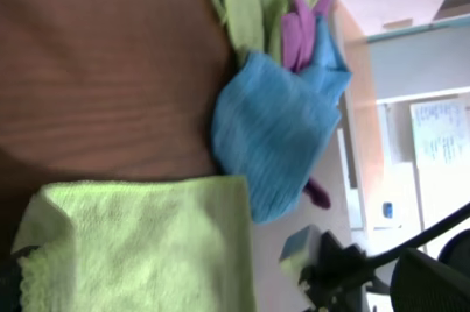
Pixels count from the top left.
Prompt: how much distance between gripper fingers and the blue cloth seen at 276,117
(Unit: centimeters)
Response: 29.2 cm

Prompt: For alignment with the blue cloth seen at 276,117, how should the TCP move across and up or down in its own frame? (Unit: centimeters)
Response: 5.8 cm to the right; 7.9 cm down

